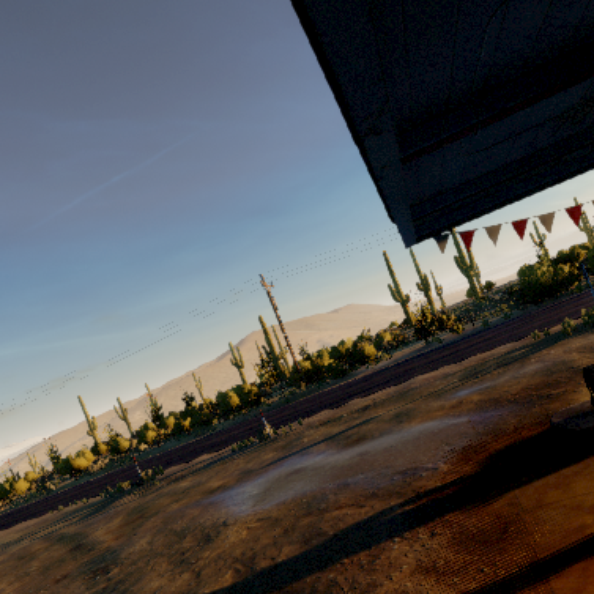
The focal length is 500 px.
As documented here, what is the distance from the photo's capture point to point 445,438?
394 inches

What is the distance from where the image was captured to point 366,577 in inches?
218

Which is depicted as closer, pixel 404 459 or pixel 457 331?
pixel 404 459

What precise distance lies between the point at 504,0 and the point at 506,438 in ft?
24.0

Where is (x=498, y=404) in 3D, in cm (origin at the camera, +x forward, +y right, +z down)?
(1097, 455, 247)

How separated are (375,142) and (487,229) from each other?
711cm

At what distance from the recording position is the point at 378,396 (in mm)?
18135

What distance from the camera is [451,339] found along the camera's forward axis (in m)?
28.7

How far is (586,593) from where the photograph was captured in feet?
12.7

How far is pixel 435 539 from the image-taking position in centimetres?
585

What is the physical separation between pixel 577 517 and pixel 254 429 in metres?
19.0

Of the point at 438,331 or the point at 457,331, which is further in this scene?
the point at 438,331

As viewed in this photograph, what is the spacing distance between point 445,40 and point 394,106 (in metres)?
0.76

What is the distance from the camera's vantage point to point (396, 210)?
6.60 meters

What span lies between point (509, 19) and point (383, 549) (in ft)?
18.7

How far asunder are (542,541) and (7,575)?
15098mm

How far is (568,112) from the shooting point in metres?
6.35

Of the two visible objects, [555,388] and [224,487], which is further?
[224,487]

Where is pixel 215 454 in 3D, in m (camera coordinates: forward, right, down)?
(20.44, -3.38, 6.69)

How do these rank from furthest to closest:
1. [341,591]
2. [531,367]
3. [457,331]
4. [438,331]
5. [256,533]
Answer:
[438,331], [457,331], [531,367], [256,533], [341,591]

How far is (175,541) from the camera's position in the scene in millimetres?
10348

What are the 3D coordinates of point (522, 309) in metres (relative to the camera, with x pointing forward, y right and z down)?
(28.29, 12.82, 0.90)

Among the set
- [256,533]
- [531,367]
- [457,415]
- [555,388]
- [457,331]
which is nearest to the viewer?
[256,533]
